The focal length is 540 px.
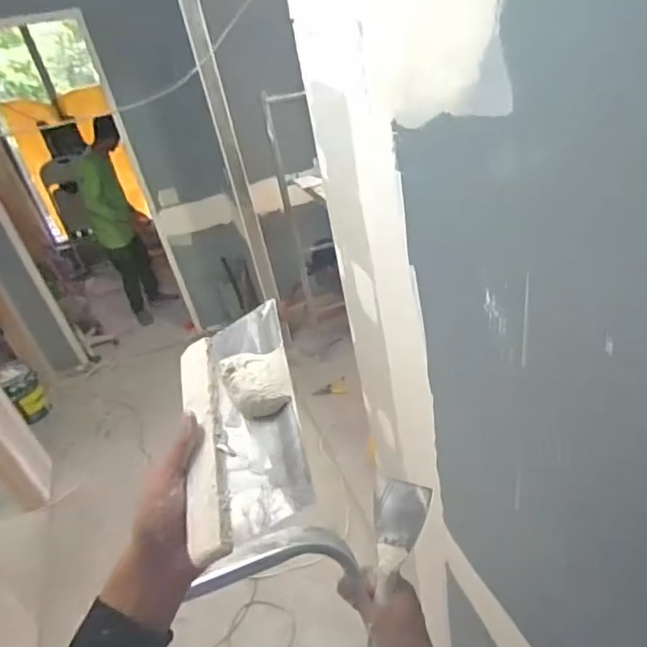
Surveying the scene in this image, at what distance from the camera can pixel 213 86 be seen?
273.5 cm

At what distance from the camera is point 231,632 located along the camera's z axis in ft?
6.85

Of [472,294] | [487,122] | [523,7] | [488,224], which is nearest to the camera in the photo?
[523,7]

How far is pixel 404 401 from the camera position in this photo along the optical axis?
133.1 centimetres

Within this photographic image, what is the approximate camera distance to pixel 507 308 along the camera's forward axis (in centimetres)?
68.0

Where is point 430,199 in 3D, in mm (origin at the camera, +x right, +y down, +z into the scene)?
(168, -183, 811)

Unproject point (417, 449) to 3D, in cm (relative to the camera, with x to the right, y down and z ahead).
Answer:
(25.5, 32.9, 136.9)

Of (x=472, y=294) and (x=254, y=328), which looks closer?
(x=254, y=328)

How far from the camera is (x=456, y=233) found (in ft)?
2.49

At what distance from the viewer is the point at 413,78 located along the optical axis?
2.453 feet

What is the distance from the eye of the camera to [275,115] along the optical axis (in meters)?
2.59

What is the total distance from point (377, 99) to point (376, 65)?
4.6 centimetres

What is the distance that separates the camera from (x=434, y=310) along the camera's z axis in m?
0.93

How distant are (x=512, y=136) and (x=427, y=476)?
1.01m

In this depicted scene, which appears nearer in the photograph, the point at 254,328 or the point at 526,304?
the point at 254,328

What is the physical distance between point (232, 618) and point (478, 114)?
2121 mm

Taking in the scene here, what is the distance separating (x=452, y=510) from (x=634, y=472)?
66.7 centimetres

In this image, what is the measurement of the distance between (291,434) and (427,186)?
49.6 centimetres

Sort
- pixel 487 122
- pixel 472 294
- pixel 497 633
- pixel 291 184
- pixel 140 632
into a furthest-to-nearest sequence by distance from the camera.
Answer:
pixel 291 184 → pixel 497 633 → pixel 472 294 → pixel 487 122 → pixel 140 632

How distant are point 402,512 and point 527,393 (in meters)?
0.24

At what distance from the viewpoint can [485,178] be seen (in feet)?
2.12

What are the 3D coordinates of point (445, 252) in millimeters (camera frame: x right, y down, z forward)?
(192, -107, 813)

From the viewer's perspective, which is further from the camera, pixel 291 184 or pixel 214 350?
pixel 291 184
